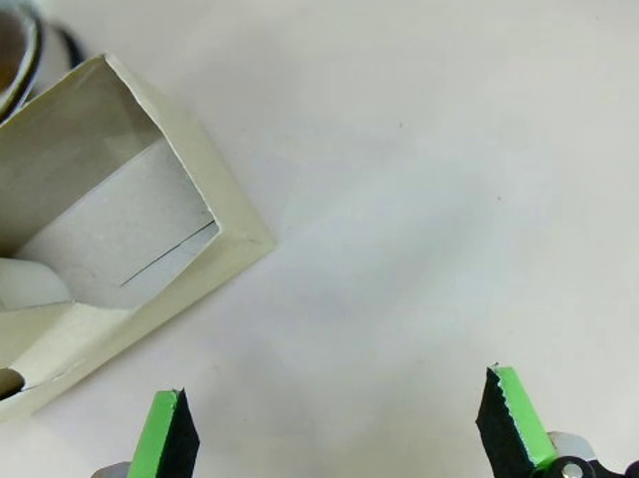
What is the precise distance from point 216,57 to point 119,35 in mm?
70

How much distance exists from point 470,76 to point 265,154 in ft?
0.38

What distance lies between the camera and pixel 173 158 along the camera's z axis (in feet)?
0.85

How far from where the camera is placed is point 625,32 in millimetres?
240

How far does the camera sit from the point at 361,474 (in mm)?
229

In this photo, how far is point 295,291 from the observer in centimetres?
24.4

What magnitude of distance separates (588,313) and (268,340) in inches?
6.37

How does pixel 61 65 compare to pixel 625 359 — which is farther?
pixel 61 65

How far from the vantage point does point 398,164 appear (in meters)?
0.25

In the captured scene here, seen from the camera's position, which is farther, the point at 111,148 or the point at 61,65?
the point at 61,65

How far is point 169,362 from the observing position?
24.7cm

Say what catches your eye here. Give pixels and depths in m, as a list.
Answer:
- carrier (101, 205): 0.262 m

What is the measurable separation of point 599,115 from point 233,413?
249mm

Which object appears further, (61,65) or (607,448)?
(61,65)

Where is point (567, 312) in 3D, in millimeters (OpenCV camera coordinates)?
(123, 35, 227)

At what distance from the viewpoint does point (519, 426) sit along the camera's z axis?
0.11 meters

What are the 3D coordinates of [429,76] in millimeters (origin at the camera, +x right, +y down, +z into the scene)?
(57, -85, 249)

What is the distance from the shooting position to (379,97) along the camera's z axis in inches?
9.88
